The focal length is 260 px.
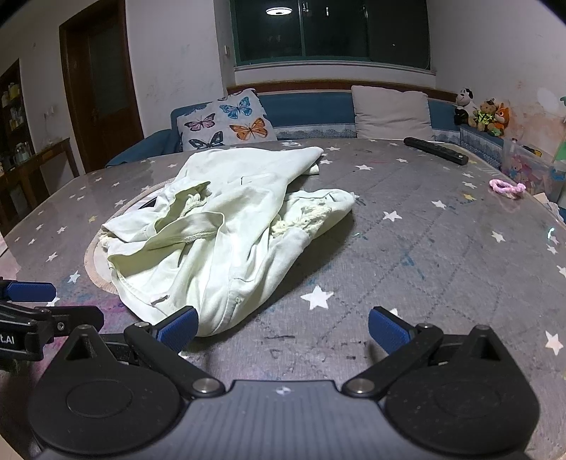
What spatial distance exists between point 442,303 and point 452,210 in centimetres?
17.8

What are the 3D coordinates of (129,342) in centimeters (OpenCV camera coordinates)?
(-5.5, 3.5, 7.8)

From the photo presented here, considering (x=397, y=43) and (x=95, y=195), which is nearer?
(x=95, y=195)

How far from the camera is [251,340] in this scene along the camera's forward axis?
182 mm

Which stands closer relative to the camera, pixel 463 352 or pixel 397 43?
pixel 463 352

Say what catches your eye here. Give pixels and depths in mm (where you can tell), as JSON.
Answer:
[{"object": "pink hair tie", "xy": [506, 188]}, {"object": "crumpled pale green garment", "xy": [226, 240], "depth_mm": 238}, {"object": "table", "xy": [425, 247], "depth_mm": 243}, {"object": "black remote", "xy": [437, 150], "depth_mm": 478}]

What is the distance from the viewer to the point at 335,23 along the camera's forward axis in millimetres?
1892

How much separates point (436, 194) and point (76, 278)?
502 mm

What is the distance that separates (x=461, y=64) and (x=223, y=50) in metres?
2.077

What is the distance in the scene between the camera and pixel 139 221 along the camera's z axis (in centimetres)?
30.0

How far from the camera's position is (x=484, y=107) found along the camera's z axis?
1.326m

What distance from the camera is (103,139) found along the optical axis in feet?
6.760

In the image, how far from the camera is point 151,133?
1951 millimetres

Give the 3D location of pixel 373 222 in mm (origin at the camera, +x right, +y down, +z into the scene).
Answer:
(104, -26, 287)

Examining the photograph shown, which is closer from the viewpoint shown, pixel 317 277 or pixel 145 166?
pixel 317 277

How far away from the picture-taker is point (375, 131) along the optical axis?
1.604 metres

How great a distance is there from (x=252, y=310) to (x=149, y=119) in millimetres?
2317

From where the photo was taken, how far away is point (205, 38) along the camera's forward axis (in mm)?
1498
